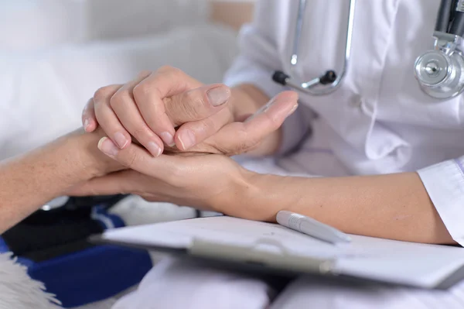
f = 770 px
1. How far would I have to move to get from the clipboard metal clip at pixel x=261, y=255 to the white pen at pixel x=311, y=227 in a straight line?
Looks like 8.8 cm.
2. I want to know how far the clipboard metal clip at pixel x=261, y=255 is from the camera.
Close to 59.5 cm.
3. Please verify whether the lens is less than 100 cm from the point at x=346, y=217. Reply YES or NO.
YES
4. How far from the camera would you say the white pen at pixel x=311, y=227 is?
Close to 66.9 cm.
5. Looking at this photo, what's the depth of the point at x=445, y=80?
Its depth is about 73.3 cm.
